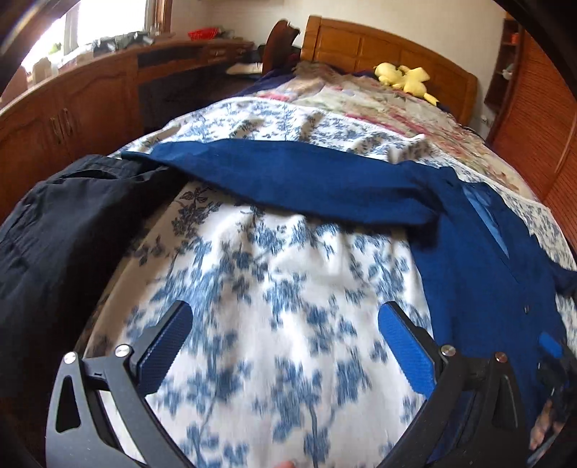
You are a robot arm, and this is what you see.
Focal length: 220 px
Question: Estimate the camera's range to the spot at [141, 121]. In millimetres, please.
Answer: 710 millimetres

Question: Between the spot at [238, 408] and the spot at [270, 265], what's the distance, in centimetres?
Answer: 11.7 centimetres

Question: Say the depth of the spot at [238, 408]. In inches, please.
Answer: 4.0 inches

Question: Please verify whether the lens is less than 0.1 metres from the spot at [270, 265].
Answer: no

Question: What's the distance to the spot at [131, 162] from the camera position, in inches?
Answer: 7.6 inches

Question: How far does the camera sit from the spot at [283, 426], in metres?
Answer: 0.096 metres

